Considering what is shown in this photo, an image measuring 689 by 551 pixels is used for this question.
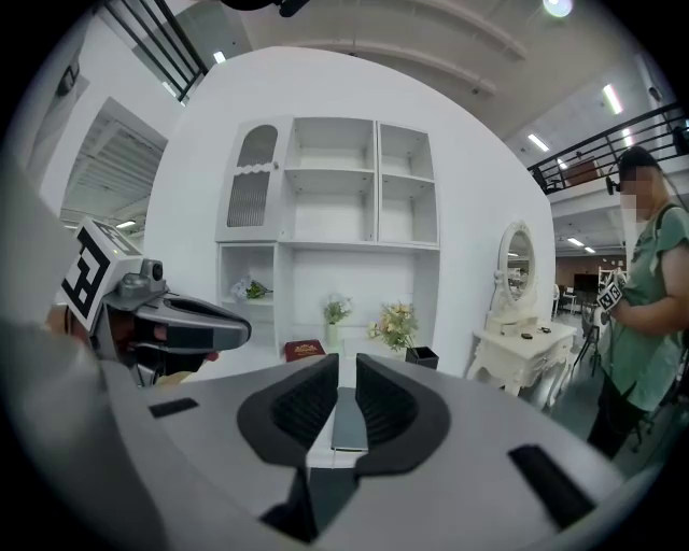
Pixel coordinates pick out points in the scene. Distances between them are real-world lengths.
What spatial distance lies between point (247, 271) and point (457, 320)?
1.357 metres

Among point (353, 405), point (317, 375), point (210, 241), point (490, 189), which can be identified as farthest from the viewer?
point (490, 189)

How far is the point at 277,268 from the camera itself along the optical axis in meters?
0.640

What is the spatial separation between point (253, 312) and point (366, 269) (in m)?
0.704

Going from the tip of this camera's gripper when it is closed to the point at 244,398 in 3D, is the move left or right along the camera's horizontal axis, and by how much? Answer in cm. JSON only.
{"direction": "left", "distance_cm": 2.7}

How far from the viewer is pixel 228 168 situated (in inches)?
22.82

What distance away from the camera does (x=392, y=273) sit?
919 mm

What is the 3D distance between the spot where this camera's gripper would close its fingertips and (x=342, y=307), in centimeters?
63.1

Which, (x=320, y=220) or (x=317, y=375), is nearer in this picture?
(x=317, y=375)

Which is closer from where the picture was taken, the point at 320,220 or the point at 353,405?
the point at 353,405

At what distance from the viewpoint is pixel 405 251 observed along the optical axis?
798 mm

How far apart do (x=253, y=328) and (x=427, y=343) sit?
37.82 inches

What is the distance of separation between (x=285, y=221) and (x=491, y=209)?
1.429 m

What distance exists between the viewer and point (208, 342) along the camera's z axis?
10.8 cm

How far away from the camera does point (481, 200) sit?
94.6 cm

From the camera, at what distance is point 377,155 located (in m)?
0.637

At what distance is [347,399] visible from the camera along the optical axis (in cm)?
43.5

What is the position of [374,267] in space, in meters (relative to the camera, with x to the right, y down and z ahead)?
(0.145, -0.046, 0.910)

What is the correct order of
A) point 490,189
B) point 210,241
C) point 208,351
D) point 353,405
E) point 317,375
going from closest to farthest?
point 317,375
point 208,351
point 353,405
point 210,241
point 490,189

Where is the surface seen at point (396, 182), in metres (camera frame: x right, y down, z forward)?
(0.230, -0.445, 0.698)

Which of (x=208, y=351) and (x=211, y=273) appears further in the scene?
(x=211, y=273)

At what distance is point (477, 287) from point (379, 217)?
35.65 inches

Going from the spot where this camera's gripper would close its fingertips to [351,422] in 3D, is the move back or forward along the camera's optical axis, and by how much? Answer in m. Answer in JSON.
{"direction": "forward", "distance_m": 0.245}

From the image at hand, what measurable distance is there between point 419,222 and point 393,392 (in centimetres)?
91.0

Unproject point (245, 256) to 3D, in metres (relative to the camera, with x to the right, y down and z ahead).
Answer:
(-0.573, -0.106, 0.821)

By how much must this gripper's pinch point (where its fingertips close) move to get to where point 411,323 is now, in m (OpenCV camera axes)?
(0.256, 0.135, 0.496)

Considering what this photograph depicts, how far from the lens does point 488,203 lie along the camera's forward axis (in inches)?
37.52
